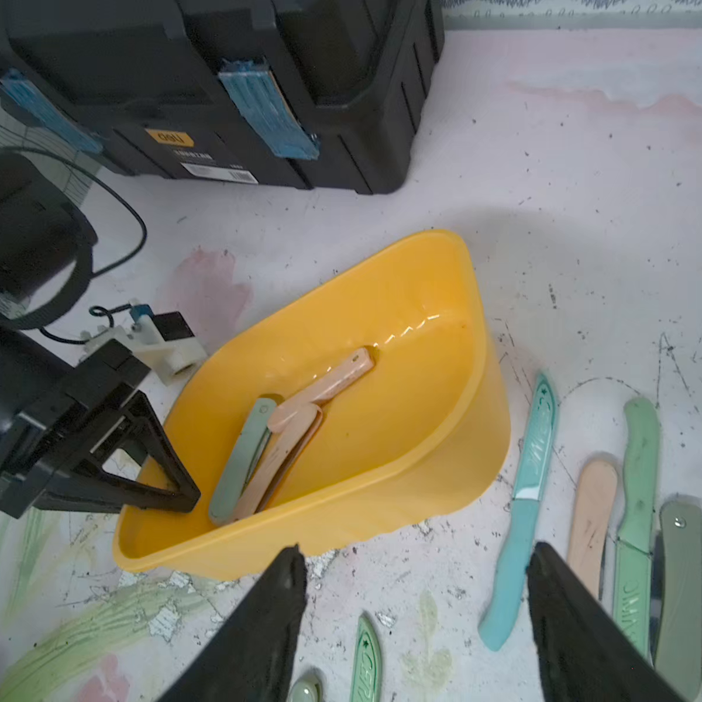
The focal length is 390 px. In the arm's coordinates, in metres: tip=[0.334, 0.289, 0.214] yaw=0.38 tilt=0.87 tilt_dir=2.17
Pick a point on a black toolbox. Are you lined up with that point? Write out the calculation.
Black toolbox: pixel (193, 91)
Spot straight below the gripper: (482, 531)
Offset right in the image ~ -0.189 m
Offset up in the image ~ 0.288 m
Image right, in the arm's axes = (cos(yaw), sin(yaw)) = (cos(0.38), sin(0.38)) = (0.929, 0.371)
Image up, in the arm's axes = (-sin(yaw), cos(yaw)) = (-0.371, 0.929)
Move = offset right * image right + offset up * image up = -0.189 * (0.929, 0.371) + 0.288 * (-0.371, 0.929) = (-0.282, 0.197) m
Target = tip + move = (0.334, 0.289) + (-0.282, 0.197) = (0.052, 0.486) m
Distance to move = sqrt((-0.282)**2 + 0.197**2) = 0.344 m
Lined up (within 0.02 m)? 0.344 >= 0.02, so no
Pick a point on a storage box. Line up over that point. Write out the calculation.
Storage box: pixel (432, 481)
Spot straight below the gripper: (482, 531)
Offset right in the image ~ -0.012 m
Offset up in the image ~ 0.025 m
Image right, in the arm's axes = (cos(yaw), sin(yaw)) = (cos(0.38), sin(0.38)) = (0.929, 0.371)
Image up, in the arm's axes = (-sin(yaw), cos(yaw)) = (-0.371, 0.929)
Move = offset right * image right + offset up * image up = -0.012 * (0.929, 0.371) + 0.025 * (-0.371, 0.929) = (-0.020, 0.019) m
Target = tip + move = (0.334, 0.289) + (-0.020, 0.019) = (0.314, 0.308) m
Distance to move = sqrt((-0.020)**2 + 0.019**2) = 0.028 m
Lined up before the move (within 0.02 m)? 0.028 >= 0.02, so no
